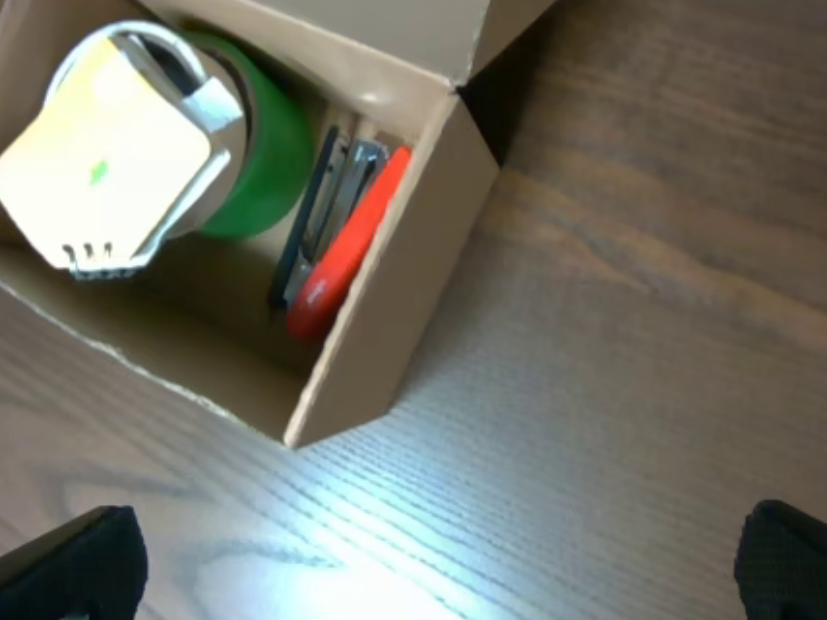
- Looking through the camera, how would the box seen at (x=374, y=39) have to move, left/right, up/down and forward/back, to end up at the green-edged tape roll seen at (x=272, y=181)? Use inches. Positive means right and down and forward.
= [-2.2, 1.2, 3.1]
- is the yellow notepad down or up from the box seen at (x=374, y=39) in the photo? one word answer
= down
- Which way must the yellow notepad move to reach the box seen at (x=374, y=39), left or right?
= right
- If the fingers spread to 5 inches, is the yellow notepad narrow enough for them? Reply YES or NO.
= YES
